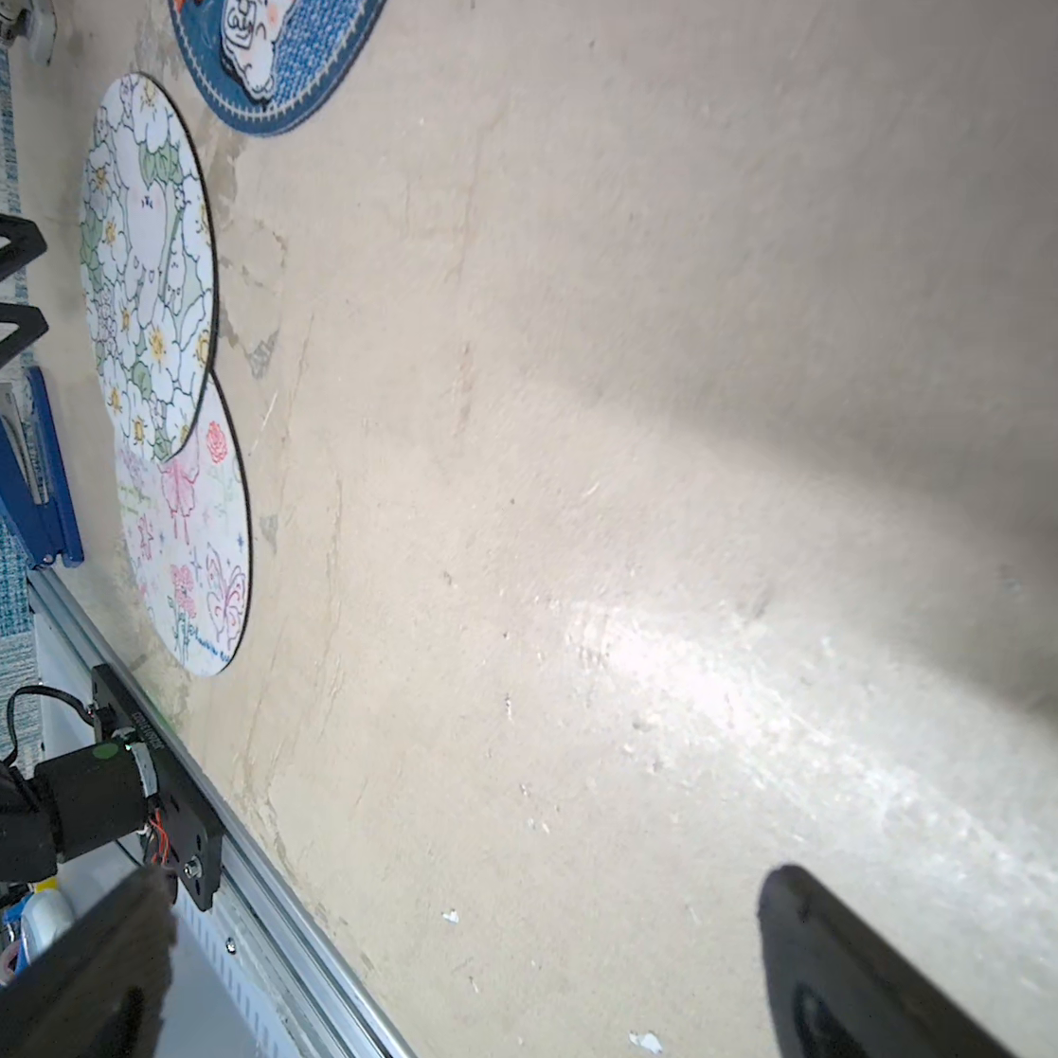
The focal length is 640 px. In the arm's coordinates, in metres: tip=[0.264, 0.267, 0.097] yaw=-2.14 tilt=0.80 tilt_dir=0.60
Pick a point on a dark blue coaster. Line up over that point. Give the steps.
Dark blue coaster: pixel (272, 43)
Spot straight below the gripper: (711, 727)
Offset right in the picture ≈ -0.172 m
Offset up in the picture ≈ 0.195 m
Picture right, in the arm's axes = (cos(yaw), sin(yaw)) = (cos(-2.14), sin(-2.14)) = (-0.539, -0.842)
Picture up, in the arm's axes = (-sin(yaw), cos(yaw)) = (0.842, -0.539)
Move = offset right × picture right + offset up × picture up = -0.172 × (-0.539, -0.842) + 0.195 × (0.842, -0.539) = (0.257, 0.040) m
Goal = tip + move = (0.264, 0.267) + (0.257, 0.040) = (0.521, 0.307) m
Length of the move = √(0.257² + 0.040²) = 0.260 m
Lined up before moving (within 0.02 m)? 0.260 ≥ 0.02, so no
